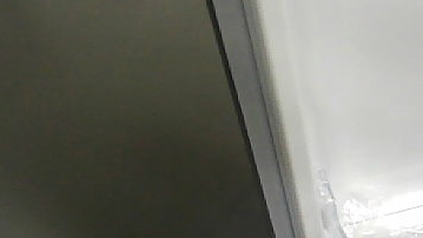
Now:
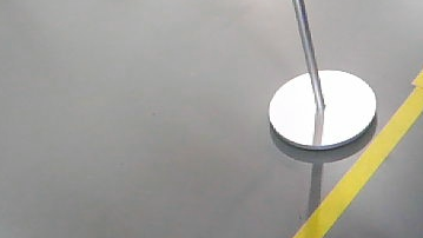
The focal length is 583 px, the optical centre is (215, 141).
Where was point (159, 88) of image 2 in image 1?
[159, 89]
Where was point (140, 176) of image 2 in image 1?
[140, 176]
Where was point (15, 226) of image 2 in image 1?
[16, 226]
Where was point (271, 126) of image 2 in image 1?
hidden
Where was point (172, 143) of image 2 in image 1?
[171, 143]
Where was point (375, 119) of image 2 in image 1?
hidden
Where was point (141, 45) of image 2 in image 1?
[141, 45]
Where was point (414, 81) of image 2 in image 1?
hidden
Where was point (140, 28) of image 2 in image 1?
[140, 28]
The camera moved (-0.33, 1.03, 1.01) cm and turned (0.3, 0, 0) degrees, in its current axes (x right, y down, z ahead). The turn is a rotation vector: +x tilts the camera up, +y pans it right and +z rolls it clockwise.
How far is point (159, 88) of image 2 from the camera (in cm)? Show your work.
Match in image 1: (159, 89)
Lens distortion: small
Corrected for the turn = (159, 89) rotated by (-0.3, 0, 0) degrees = (159, 92)
Disparity in y = 92 - 88 = 4 px, too small to triangulate
Depth by eye ~ 178.6 cm
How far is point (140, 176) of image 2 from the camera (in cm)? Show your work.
Match in image 1: (140, 176)
Lens distortion: small
Corrected for the turn = (140, 176) rotated by (-0.3, 0, 0) degrees = (140, 179)
Disparity in y = 179 - 176 = 3 px, too small to triangulate
Depth by eye ~ 155.1 cm
